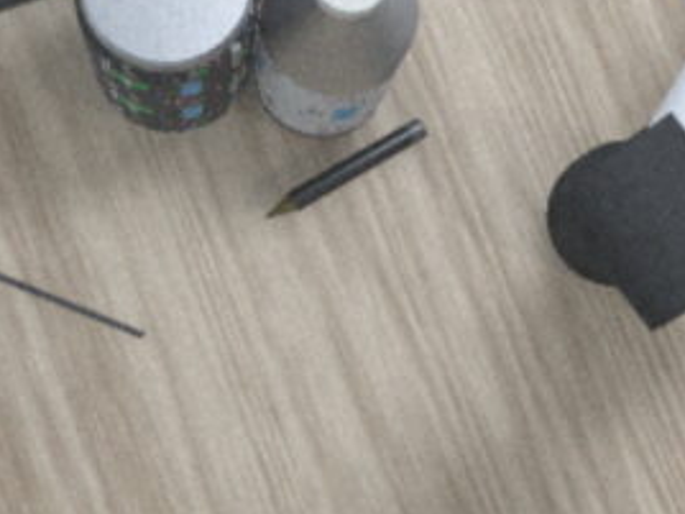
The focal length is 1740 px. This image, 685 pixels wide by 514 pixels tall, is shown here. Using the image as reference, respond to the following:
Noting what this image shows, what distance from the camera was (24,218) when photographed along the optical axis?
33.76 inches

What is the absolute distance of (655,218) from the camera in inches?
23.34

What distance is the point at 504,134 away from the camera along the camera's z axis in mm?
880

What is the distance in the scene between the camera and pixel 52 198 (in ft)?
2.820

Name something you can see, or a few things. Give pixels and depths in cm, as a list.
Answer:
- marker (351, 167): 86.1 cm
- jar (169, 11): 72.1 cm
